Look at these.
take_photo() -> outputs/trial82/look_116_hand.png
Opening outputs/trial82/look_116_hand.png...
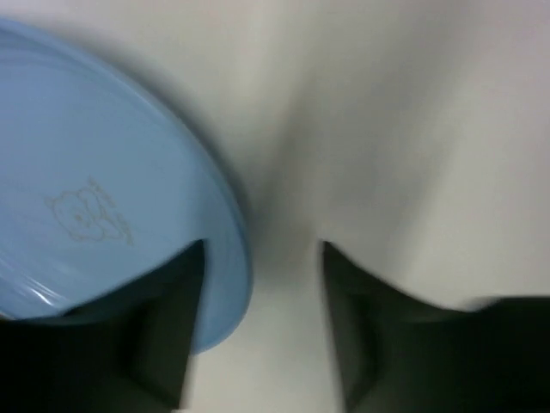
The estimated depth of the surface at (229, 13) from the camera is 120 millimetres.
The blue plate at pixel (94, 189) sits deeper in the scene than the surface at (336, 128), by 37 millimetres.
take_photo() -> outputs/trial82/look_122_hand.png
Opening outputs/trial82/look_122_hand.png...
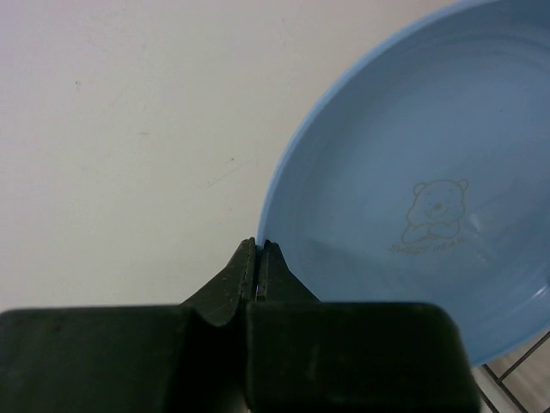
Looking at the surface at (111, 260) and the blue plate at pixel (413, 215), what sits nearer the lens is the blue plate at pixel (413, 215).
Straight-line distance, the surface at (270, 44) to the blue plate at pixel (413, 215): 206 millimetres.
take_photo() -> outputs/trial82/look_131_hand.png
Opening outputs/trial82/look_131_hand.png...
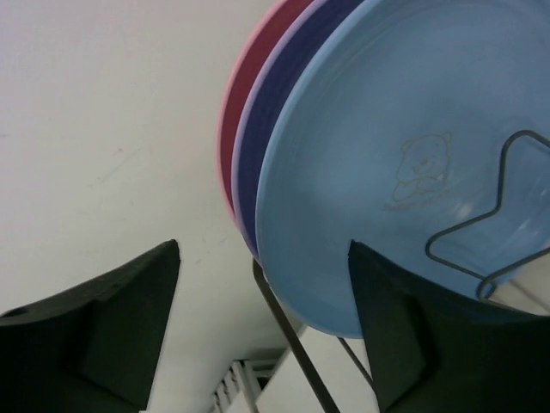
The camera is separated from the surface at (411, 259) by 197 millimetres.
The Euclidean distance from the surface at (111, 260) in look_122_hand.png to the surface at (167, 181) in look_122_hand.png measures 115 millimetres.
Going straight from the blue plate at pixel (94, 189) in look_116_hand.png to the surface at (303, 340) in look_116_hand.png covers 155 millimetres.
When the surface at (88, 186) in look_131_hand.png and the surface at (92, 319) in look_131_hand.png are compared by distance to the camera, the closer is the surface at (92, 319) in look_131_hand.png.
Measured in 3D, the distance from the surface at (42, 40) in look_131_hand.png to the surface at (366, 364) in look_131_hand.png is 390 millimetres.
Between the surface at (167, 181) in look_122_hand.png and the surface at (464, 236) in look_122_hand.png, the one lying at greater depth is the surface at (167, 181) in look_122_hand.png.
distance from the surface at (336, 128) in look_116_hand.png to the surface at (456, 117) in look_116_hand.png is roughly 45 millimetres
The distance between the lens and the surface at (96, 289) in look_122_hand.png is 383 millimetres.
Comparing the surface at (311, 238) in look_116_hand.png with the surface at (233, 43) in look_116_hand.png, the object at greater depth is the surface at (311, 238) in look_116_hand.png.
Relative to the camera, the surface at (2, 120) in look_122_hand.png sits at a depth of 278 millimetres.
